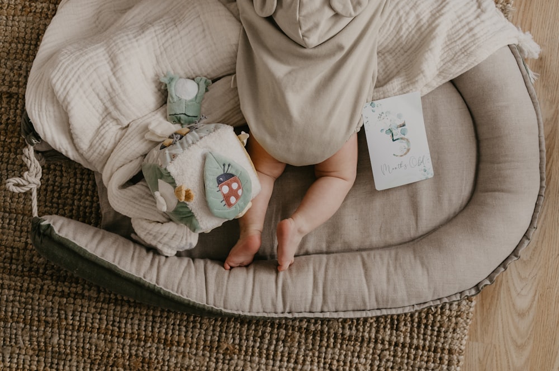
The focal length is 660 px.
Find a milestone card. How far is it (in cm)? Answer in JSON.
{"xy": [397, 141], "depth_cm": 107.7}
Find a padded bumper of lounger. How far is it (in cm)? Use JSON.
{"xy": [368, 224], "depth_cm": 110.5}
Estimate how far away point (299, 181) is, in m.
1.117
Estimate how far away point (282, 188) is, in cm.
112.0
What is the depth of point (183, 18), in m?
1.054
